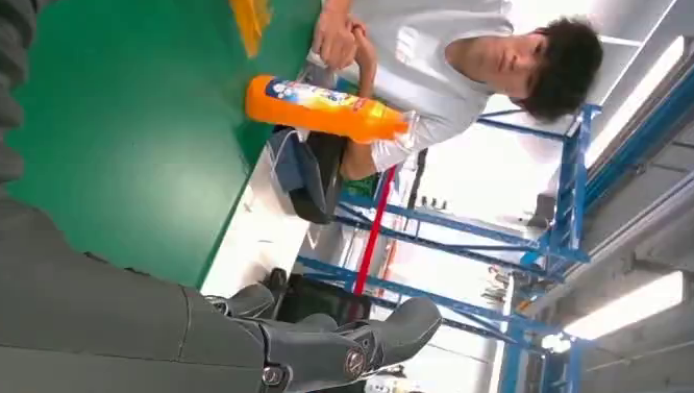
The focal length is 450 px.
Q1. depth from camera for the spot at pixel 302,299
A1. Depth: 203.2 cm.

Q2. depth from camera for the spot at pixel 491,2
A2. Depth: 102.9 cm.

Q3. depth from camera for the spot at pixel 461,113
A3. Depth: 115.6 cm.

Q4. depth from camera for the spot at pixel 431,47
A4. Depth: 107.9 cm.

